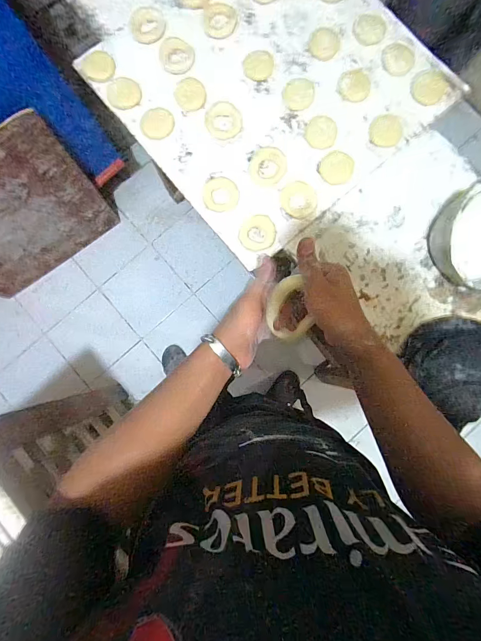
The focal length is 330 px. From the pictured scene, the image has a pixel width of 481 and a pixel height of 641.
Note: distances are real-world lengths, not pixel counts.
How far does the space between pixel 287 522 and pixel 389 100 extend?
79.5 cm

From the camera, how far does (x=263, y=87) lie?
0.681 metres

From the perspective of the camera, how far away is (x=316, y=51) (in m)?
0.686

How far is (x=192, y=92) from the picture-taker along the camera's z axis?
0.680 m

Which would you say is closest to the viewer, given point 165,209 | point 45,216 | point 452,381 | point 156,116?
point 452,381

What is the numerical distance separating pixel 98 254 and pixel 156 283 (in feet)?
0.972

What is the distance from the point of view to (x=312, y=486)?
27.4 cm

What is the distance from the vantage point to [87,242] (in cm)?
150.6

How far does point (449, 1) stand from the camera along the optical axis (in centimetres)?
95.9

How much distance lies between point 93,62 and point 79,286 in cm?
99.3

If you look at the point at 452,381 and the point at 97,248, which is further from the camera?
the point at 97,248

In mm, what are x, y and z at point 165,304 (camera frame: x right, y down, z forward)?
(-345, -74, 1496)

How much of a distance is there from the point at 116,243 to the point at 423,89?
4.152 ft

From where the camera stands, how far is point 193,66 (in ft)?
2.254

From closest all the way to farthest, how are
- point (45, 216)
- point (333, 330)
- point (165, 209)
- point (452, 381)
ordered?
point (333, 330)
point (452, 381)
point (45, 216)
point (165, 209)

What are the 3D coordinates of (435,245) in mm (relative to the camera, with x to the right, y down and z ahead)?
(372, -144, 626)

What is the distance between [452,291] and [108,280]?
134.6 centimetres

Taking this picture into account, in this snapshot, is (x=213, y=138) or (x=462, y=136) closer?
(x=213, y=138)

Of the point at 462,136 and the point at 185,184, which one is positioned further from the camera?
the point at 462,136

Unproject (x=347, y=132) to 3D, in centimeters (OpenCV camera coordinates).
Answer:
(21.8, -38.5, 67.0)

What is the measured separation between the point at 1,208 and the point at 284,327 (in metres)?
1.205

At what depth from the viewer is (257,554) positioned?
0.221 metres

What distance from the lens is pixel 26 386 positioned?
4.814 feet
